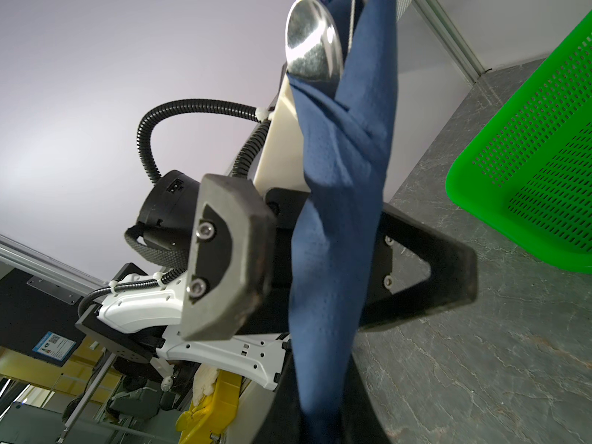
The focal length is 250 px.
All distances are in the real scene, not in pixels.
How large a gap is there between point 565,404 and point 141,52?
2.811ft

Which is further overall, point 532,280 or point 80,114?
point 80,114

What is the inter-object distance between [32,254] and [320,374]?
830 mm

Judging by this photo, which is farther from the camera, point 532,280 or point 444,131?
point 444,131

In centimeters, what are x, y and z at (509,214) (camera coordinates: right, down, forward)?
(34.0, -1.2, 36.4)

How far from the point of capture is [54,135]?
1.915 ft

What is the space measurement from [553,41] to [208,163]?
785mm

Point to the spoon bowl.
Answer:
(312,42)

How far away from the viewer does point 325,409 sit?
0.06 meters

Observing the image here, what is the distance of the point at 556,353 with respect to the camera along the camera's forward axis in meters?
0.25

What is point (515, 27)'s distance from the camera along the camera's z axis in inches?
19.14

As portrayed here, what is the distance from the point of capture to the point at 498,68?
58.7 cm

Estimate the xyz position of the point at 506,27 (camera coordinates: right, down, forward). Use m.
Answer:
(0.474, -0.410, 0.503)

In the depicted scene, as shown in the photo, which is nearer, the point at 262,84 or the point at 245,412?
the point at 262,84

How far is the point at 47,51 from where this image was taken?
546mm

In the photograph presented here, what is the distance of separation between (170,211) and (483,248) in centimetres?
44.0

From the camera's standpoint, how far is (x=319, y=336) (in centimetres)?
6.6

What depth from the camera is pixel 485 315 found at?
1.087 ft
